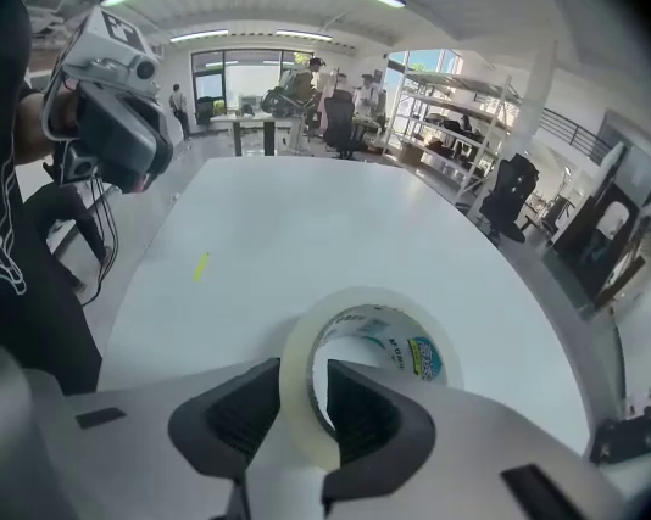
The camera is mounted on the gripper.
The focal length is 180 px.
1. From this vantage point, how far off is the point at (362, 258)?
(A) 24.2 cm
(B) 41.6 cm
(A) 24.2 cm
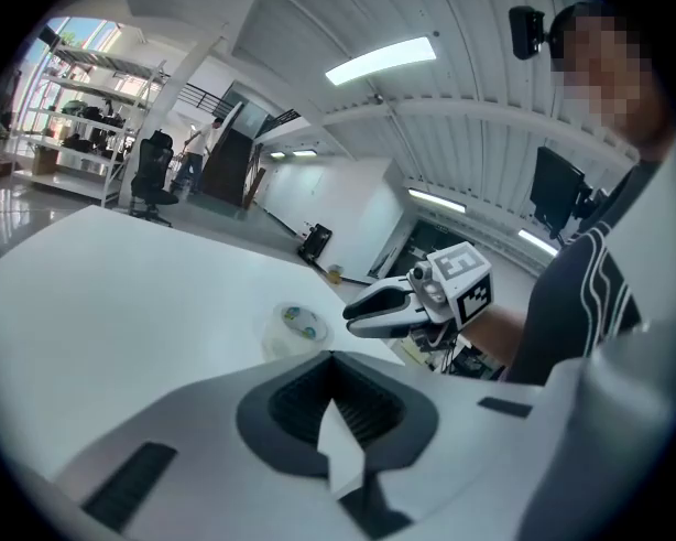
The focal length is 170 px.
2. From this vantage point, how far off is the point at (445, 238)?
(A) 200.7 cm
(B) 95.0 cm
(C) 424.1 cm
(C) 424.1 cm
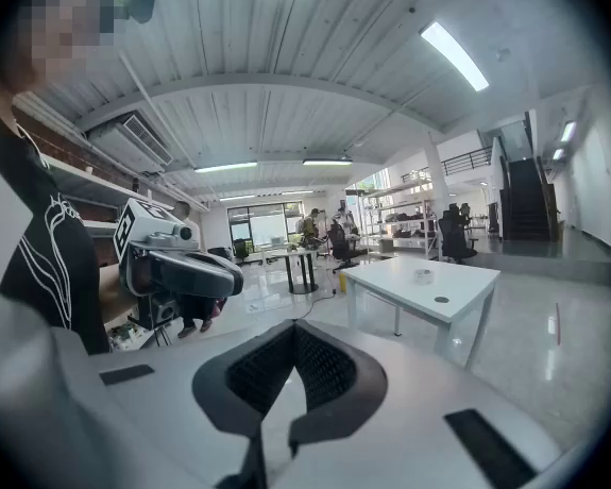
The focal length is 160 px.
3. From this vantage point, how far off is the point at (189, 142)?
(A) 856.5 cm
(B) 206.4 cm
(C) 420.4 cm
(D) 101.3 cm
(B) 206.4 cm
